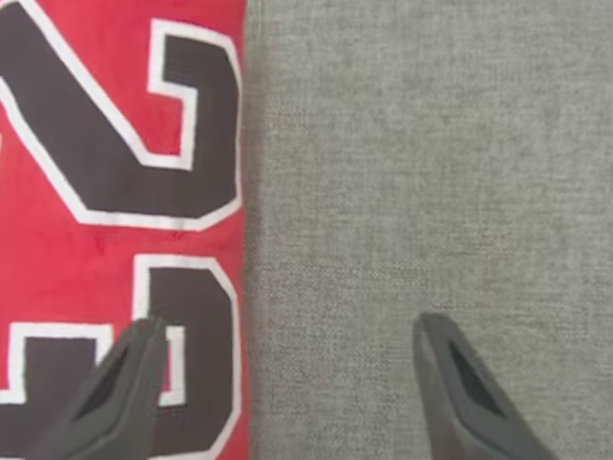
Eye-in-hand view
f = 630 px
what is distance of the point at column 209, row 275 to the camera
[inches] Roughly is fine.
It's roughly 5 inches from the lens.

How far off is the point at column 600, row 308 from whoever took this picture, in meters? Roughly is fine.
I'd estimate 0.13 meters.

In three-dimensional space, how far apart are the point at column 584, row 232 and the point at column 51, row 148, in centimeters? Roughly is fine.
~11 centimeters

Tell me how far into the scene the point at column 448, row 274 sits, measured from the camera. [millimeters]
I'd say 141 millimeters.

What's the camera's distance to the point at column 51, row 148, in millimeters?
125 millimeters or so.

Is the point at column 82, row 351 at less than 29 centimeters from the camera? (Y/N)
Y

